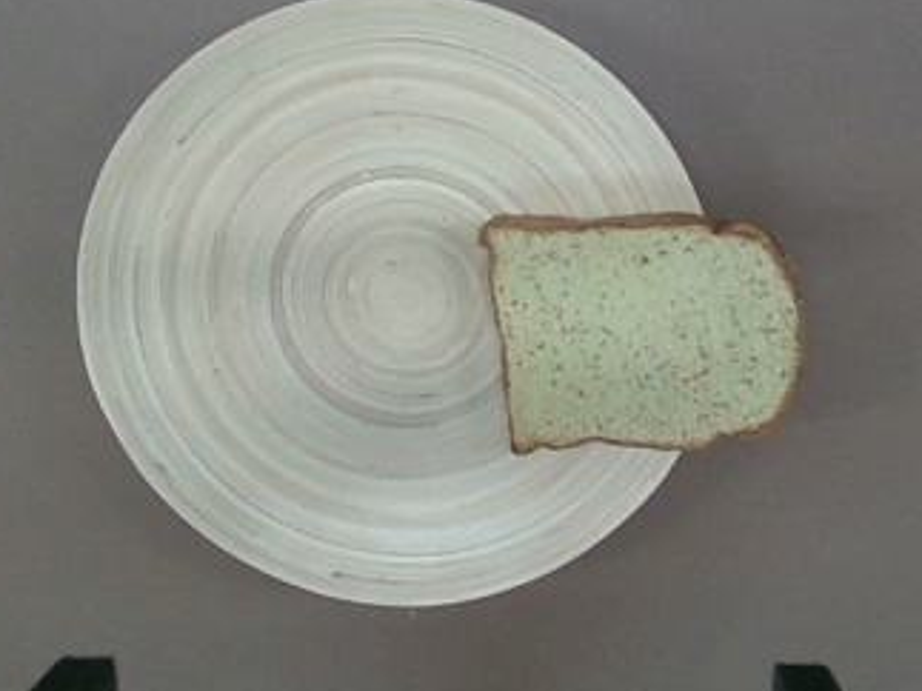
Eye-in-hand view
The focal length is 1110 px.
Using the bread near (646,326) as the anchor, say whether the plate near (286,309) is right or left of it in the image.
left
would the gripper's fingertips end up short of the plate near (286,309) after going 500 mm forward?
nope
